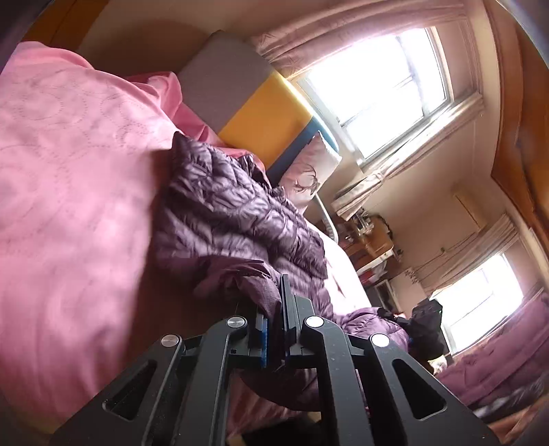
**How much more distant than the spot at [123, 137] is the spot at [173, 111]?
Options: 0.27 metres | 0.50 metres**
0.50 metres

**Report the depth value at the spot at [375, 226].
Options: 4.04 metres | 1.59 metres | 2.53 metres | 6.45 metres**
2.53 metres

**The spot at [228, 209] vs the cluttered desk at pixel [371, 247], which is nearer the lens?
Options: the cluttered desk at pixel [371, 247] | the spot at [228, 209]**
the spot at [228, 209]

**Give the depth of the spot at [375, 261] relative to the camera.
Options: 2.50 metres | 1.30 metres**
2.50 metres

**In this picture, how far from the camera is the spot at [352, 164]?
Options: 1.89 metres | 3.11 metres**
1.89 metres

